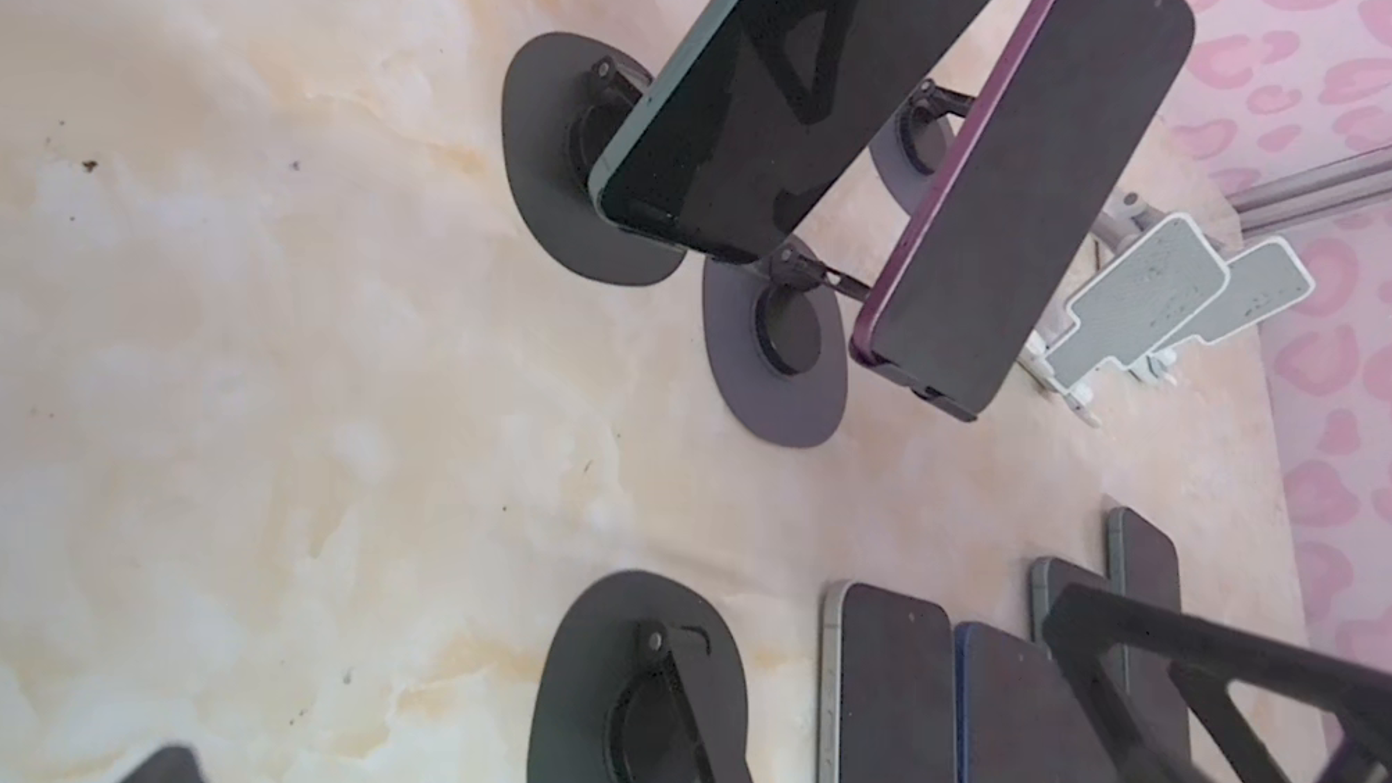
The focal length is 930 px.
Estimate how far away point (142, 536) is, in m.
0.196
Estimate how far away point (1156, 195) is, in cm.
71.6
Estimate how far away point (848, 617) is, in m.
0.330
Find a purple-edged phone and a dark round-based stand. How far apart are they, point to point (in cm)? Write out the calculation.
Purple-edged phone: at (1056, 122), depth ≈ 29.3 cm
Dark round-based stand: at (575, 82), depth ≈ 31.5 cm
Offset in the image plane ≈ 15.4 cm
Depth offset = 31.5 - 29.3 = 2.2 cm
Total distance = √(offset in the image plane² + depth offset²) = √(15.4² + 2.2²) = 15.6 cm
